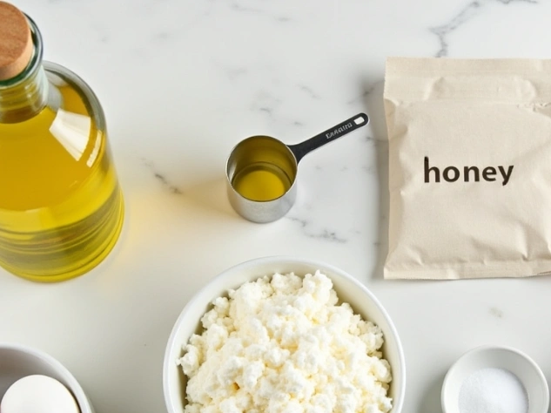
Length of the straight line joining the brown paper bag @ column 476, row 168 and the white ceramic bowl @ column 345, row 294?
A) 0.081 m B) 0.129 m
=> B)
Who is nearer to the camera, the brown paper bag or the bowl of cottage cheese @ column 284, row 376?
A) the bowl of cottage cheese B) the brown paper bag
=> A)
